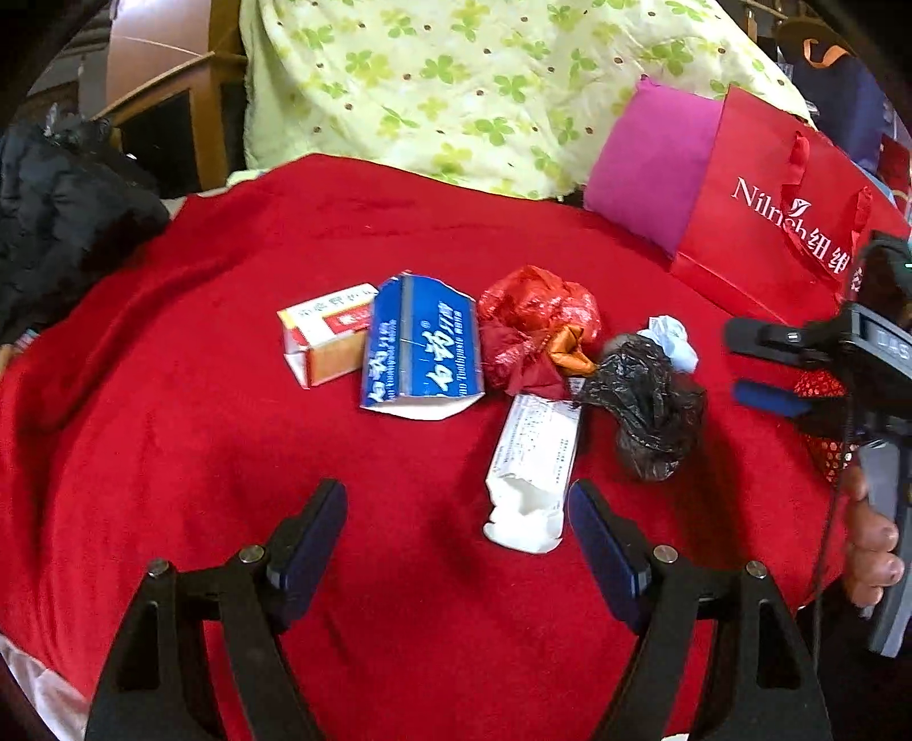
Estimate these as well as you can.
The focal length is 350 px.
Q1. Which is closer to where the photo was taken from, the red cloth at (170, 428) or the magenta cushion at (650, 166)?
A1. the red cloth

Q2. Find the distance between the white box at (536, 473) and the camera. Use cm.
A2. about 17.3 centimeters

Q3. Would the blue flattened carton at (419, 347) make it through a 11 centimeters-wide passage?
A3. yep

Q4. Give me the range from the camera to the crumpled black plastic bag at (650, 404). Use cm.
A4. about 17.7 centimeters

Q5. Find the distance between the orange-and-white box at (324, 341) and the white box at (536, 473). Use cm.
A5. about 15.9 centimeters

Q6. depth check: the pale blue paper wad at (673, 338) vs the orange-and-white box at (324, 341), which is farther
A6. the pale blue paper wad

